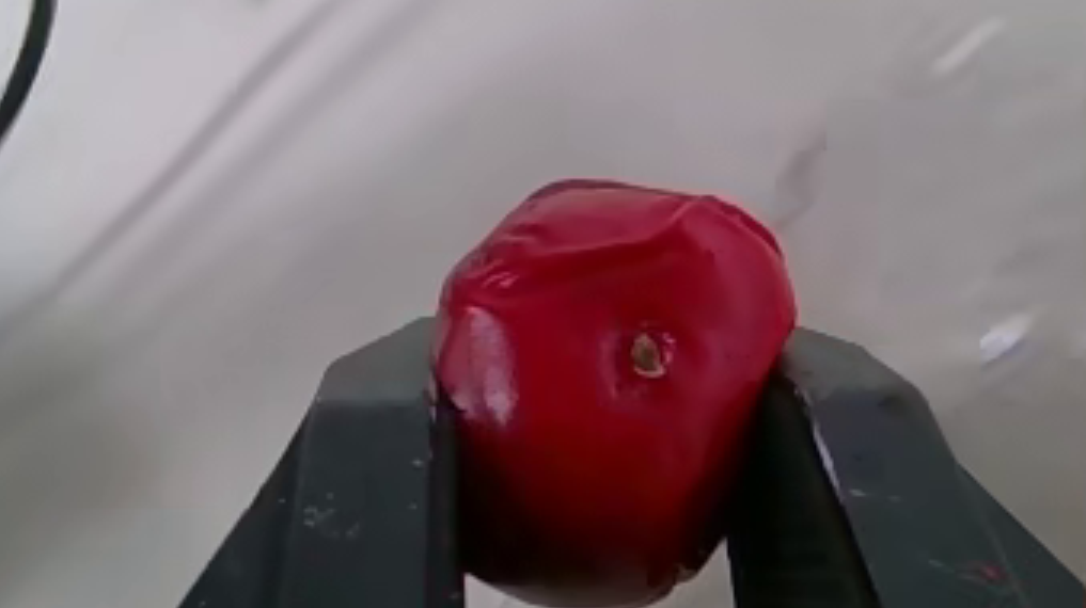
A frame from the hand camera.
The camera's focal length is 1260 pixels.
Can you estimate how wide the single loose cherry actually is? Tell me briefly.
Probably around 0.8 inches.

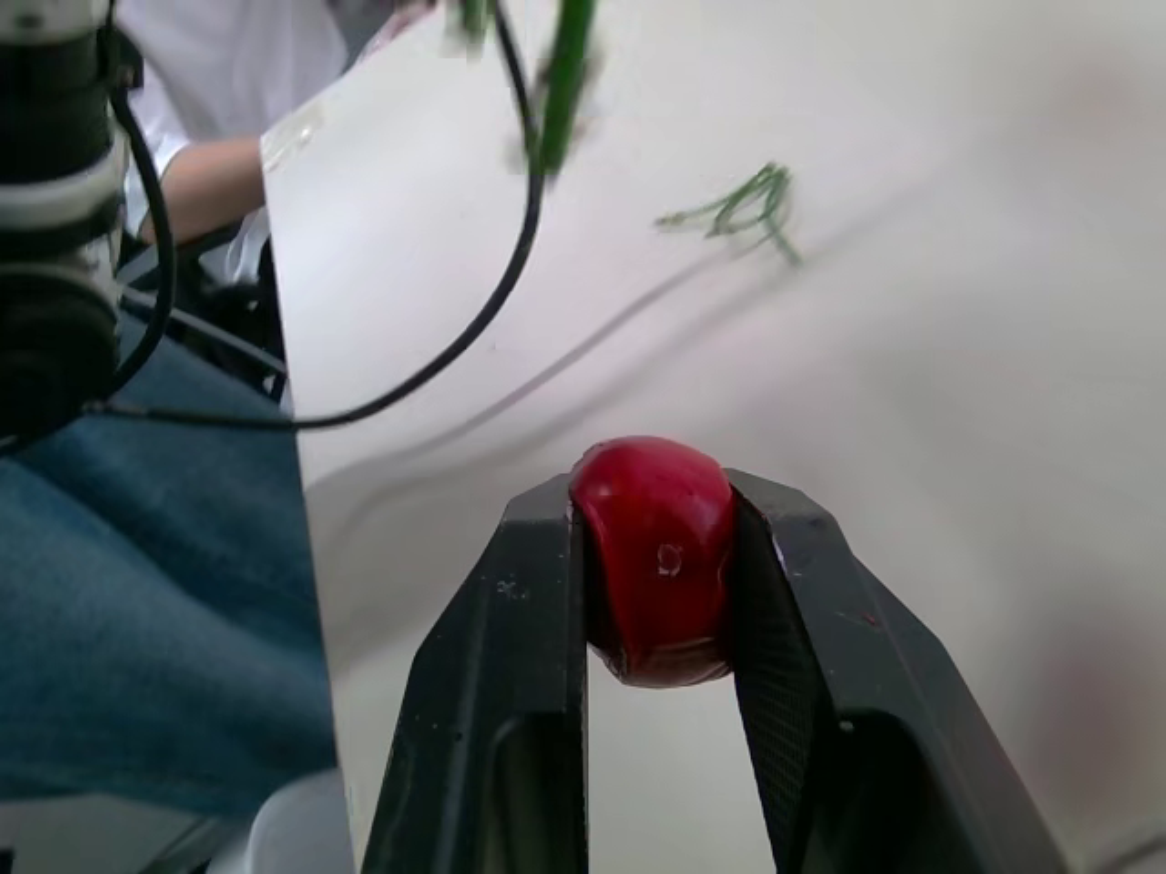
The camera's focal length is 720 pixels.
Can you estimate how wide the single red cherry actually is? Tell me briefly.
Probably around 0.6 inches.

